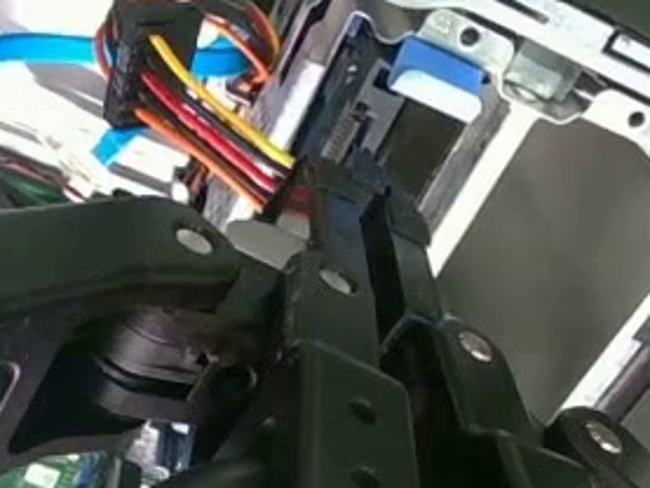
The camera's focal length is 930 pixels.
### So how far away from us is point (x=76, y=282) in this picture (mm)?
Maybe 95 mm.

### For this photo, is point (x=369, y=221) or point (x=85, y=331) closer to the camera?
Pretty sure it's point (x=85, y=331).

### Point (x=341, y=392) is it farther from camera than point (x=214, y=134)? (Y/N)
N

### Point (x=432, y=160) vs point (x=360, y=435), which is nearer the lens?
Closer: point (x=360, y=435)

